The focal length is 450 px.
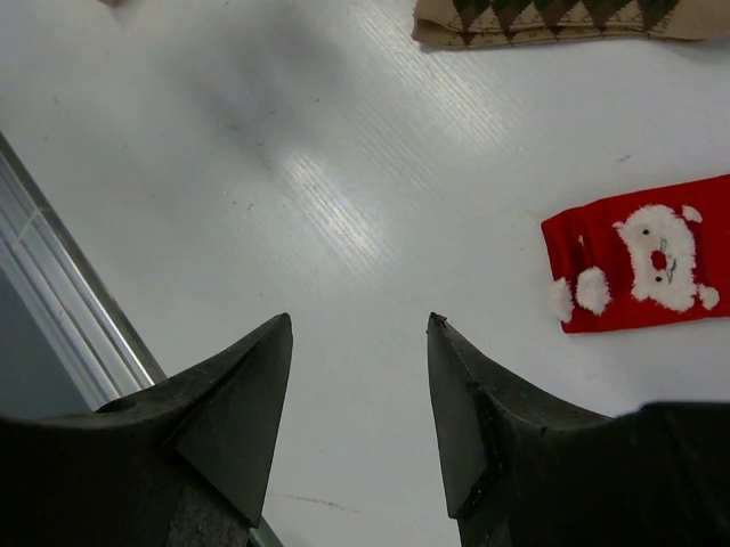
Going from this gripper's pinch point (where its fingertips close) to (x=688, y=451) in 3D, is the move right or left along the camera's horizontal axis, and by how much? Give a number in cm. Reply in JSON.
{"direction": "right", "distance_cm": 2.8}

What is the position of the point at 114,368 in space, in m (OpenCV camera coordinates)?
(-0.260, 0.098, 0.446)

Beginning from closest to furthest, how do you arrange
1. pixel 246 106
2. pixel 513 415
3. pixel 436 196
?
pixel 513 415 → pixel 436 196 → pixel 246 106

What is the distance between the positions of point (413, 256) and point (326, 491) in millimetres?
208

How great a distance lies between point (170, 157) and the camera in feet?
1.330

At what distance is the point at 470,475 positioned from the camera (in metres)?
0.082

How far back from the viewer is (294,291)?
0.367 meters

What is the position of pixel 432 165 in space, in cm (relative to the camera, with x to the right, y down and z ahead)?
(4.2, -7.5, 31.9)

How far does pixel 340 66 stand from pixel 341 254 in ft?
0.470

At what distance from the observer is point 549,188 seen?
29.2 centimetres

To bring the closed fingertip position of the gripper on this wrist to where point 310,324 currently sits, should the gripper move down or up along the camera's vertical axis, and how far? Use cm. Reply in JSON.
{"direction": "down", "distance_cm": 2.4}

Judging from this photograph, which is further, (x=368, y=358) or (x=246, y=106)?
(x=246, y=106)

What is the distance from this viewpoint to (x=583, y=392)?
29.3cm

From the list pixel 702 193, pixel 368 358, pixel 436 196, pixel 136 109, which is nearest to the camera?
pixel 702 193

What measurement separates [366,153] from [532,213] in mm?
128

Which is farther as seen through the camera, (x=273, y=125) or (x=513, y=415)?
(x=273, y=125)

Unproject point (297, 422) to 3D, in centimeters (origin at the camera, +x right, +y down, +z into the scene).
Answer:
(-6.5, 12.7, 37.5)

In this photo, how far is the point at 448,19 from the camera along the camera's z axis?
0.300 m

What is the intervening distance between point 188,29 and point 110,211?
0.188 m

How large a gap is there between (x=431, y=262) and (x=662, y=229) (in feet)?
0.471

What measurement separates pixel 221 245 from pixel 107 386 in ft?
0.673

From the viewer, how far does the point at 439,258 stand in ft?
1.055

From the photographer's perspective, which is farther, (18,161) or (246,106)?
(18,161)

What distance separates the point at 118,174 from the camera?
1.413ft

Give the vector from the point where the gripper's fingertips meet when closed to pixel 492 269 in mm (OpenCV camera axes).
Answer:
(86, -20, 159)

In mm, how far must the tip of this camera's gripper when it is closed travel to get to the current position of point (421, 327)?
187

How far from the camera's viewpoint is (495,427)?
6.6 cm
